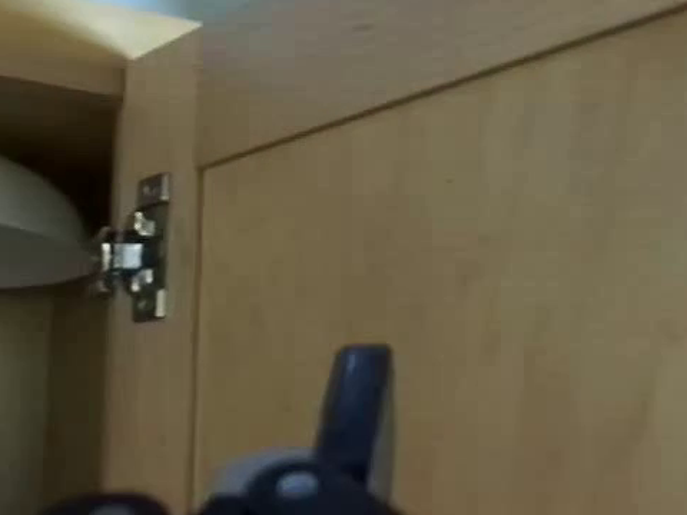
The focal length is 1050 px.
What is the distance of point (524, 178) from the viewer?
0.283 meters

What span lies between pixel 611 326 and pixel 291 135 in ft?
0.483

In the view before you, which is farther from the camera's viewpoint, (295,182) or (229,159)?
(229,159)

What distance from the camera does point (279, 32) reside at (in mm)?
373

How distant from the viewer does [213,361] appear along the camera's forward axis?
381mm

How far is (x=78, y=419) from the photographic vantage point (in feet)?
2.189

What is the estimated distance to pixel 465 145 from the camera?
30.1cm

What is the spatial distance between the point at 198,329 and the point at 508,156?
15.2cm

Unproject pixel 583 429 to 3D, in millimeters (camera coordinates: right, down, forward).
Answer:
(60, 43, 257)

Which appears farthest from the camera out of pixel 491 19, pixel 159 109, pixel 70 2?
pixel 70 2

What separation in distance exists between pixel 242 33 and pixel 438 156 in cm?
11.4

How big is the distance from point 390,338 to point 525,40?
0.095 meters

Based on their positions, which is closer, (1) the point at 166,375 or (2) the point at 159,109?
(1) the point at 166,375

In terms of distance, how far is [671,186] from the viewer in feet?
0.812

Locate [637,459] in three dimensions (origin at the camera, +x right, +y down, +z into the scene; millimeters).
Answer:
(70, 49, 243)

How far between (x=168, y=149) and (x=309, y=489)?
0.318 m

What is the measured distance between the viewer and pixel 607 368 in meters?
0.254

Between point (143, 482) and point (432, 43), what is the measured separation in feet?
0.654

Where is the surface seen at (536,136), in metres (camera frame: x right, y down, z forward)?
(0.052, -0.033, 0.282)

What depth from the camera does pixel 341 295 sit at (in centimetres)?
33.4

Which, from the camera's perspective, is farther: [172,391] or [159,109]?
[159,109]

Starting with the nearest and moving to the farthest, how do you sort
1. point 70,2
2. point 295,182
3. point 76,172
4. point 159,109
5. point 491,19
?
1. point 491,19
2. point 295,182
3. point 159,109
4. point 70,2
5. point 76,172

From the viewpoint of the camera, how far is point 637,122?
0.258 metres
